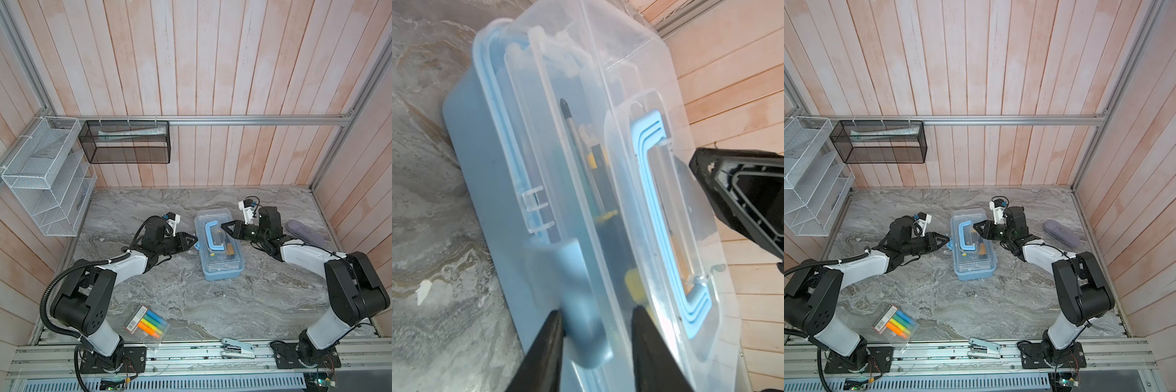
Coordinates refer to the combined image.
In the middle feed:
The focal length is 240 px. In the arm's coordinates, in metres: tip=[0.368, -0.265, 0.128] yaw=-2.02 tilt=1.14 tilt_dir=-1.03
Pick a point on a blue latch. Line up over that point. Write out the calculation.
Blue latch: pixel (576, 288)
Where the gripper would land: (594, 323)
Offset right in the image ~ -0.007 m
Offset up in the image ~ 0.011 m
Image right, in the arm's axes = (cos(yaw), sin(yaw)) = (cos(-2.02), sin(-2.02)) = (-0.434, -0.901)
Image up, in the arm's axes = (-sin(yaw), cos(yaw)) = (0.901, -0.434)
Move = offset right * image right + offset up * image up = -0.007 * (-0.434, -0.901) + 0.011 * (0.901, -0.434) = (0.013, 0.002) m
Target = tip + move = (0.368, -0.265) + (0.013, 0.002) = (0.381, -0.263) m
Distance to move = sqrt(0.013**2 + 0.002**2) = 0.013 m
Lined up before the move (within 0.02 m)? 0.013 < 0.02, so yes
